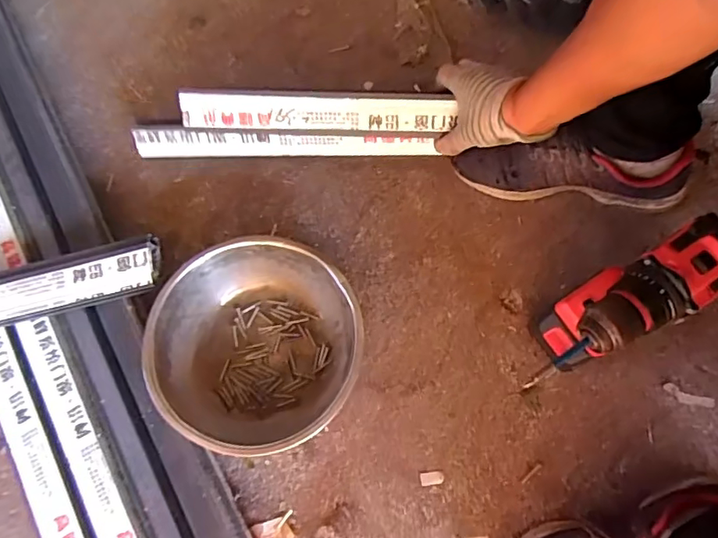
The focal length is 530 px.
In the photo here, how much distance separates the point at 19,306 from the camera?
60.4cm

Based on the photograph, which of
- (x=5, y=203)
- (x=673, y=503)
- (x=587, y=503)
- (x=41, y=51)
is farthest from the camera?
(x=41, y=51)

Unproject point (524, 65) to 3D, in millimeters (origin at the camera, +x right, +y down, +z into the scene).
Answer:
(230, -285, 734)

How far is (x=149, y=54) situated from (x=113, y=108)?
0.327 feet

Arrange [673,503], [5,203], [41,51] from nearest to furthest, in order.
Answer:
[673,503]
[5,203]
[41,51]

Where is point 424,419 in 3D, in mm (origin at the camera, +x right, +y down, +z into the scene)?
(77, 177, 616)

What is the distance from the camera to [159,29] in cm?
78.6

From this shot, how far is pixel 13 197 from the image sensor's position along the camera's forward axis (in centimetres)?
67.4

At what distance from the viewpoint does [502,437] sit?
1.998ft

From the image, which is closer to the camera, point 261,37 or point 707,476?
point 707,476

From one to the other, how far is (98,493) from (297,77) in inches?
23.19

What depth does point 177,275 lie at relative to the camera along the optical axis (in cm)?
59.9

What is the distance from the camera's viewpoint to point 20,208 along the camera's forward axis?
66.9 centimetres

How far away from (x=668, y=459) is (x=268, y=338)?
482 millimetres

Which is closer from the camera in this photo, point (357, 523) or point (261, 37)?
point (357, 523)

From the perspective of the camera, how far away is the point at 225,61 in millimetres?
776

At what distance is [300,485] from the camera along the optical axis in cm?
60.1

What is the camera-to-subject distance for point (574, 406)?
2.013 ft

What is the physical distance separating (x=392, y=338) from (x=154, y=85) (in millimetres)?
501

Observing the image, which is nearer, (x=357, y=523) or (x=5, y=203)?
(x=357, y=523)

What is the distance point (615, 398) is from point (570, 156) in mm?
287

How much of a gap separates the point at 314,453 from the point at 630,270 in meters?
0.393

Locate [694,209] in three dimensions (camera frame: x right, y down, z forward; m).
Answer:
(0.433, -0.077, 0.679)
